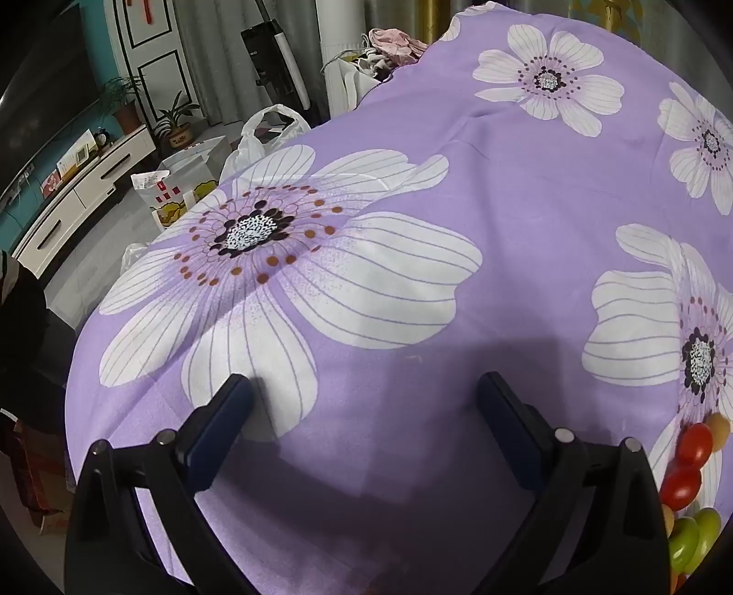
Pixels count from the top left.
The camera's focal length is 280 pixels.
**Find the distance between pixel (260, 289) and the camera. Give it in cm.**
13.2 centimetres

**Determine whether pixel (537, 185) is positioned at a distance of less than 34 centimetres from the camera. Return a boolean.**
true

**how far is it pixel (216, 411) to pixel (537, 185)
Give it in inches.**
9.2 inches

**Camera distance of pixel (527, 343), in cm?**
10.9 centimetres

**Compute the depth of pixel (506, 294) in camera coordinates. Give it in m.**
0.121 metres

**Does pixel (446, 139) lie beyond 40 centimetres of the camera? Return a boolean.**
false

